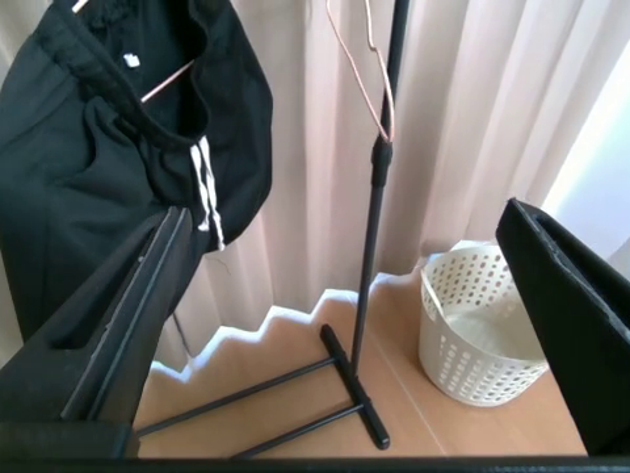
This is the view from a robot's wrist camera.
The surface at (596, 121) vs the surface at (22, 67): is the first one nearer the camera?
(a) Yes
(b) No
Answer: (b)
Calculate the distance from the surface at (432, 206) to the surface at (549, 393).
(a) 0.68 m
(b) 0.36 m
Answer: (a)
Of the two, the surface at (549, 393) and the surface at (42, 281), which is closest to the camera?
(a) the surface at (549, 393)
(b) the surface at (42, 281)
Answer: (b)
What depth would a depth sensor at the camera report for the surface at (277, 305)?
(a) 1.49 m
(b) 2.75 m
(c) 5.08 m
Answer: (a)
Quick one: depth of the surface at (432, 206)?
(a) 1.43 m
(b) 3.02 m
Answer: (a)
Give me the direct distance from the surface at (277, 305) to the surface at (42, 281).
(a) 1.07 m
(b) 1.56 m
Answer: (a)
Depth reading at the surface at (492, 309)?
(a) 2.81 m
(b) 1.42 m
Answer: (b)
